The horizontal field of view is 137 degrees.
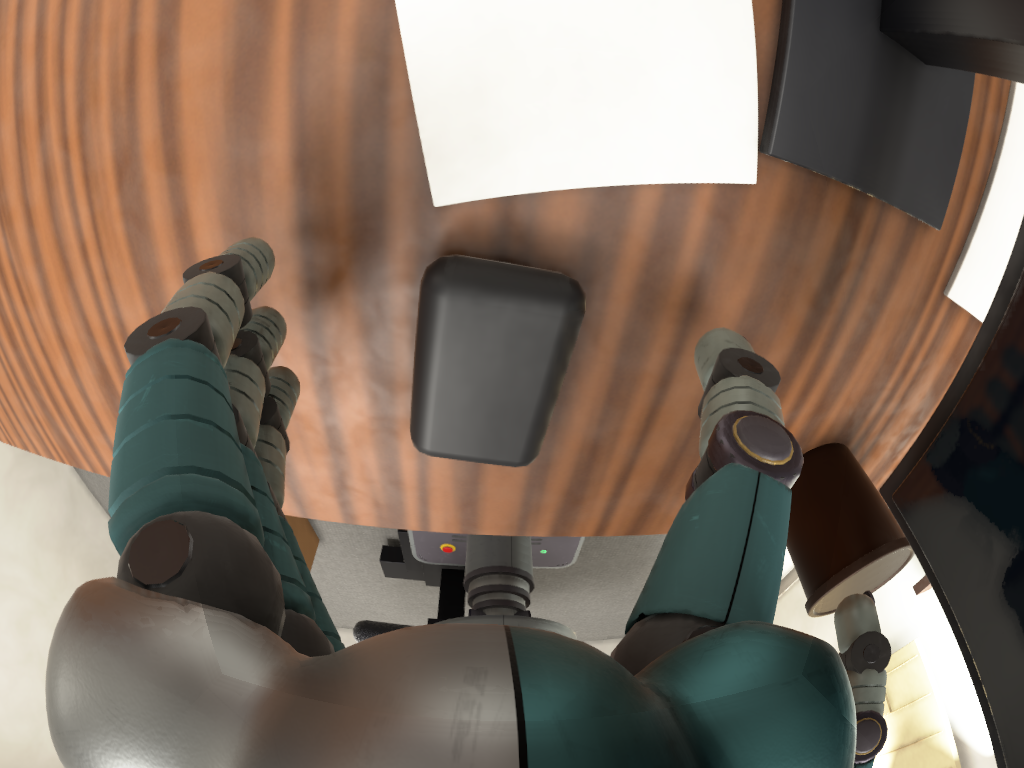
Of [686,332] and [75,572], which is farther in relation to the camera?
[75,572]

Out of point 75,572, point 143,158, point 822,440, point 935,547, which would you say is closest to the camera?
point 935,547

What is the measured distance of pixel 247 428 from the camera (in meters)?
0.13

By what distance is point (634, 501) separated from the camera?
0.36m

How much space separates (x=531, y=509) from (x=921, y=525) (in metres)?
0.30

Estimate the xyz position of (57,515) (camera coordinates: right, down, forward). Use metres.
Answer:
(-2.597, 0.751, 1.367)

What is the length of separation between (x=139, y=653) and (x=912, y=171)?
0.37 metres

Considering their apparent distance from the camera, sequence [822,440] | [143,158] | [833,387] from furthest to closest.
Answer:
[822,440] → [833,387] → [143,158]

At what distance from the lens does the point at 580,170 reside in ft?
0.65

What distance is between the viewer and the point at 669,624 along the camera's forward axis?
0.08m

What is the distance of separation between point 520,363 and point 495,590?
31.53 inches

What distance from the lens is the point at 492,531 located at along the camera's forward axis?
1.259ft

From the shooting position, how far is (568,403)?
0.29 meters

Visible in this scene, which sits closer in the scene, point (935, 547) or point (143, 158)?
point (935, 547)

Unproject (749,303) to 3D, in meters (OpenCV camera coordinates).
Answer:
(0.153, -0.052, 0.245)

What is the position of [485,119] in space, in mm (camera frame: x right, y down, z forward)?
(-13, -128, 181)

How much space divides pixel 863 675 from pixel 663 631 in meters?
0.23

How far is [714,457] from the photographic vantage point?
0.13 m

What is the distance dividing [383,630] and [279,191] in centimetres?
130.8

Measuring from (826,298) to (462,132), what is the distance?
258 millimetres

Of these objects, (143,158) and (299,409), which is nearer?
(143,158)

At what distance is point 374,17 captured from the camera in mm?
147

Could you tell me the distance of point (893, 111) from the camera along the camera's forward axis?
0.481ft
